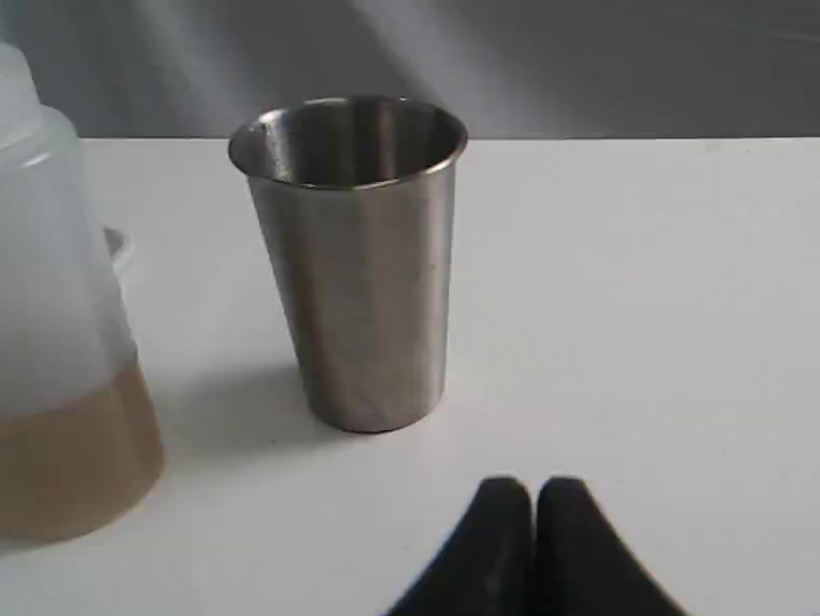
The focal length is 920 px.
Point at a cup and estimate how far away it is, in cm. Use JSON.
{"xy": [356, 269], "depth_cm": 34.6}
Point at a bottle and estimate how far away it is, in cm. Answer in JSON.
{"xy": [8, 301], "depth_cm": 28.7}
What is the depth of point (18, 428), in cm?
31.2
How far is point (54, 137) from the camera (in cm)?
28.6
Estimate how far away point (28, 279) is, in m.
0.288
